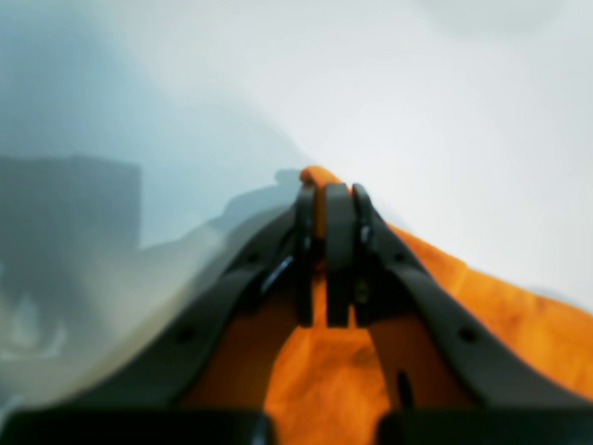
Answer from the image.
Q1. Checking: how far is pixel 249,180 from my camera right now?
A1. 13 centimeters

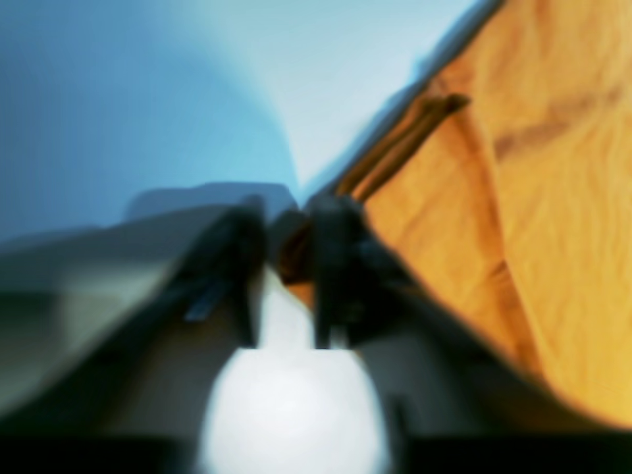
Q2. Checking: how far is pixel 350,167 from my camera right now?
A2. 13 centimeters

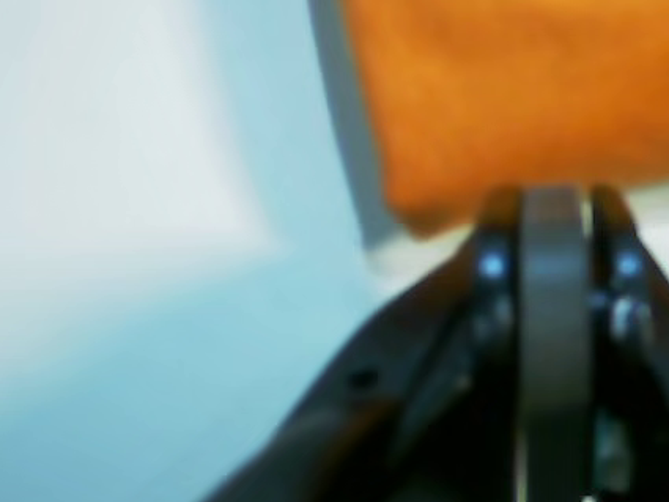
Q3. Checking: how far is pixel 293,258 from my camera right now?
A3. 14 centimeters

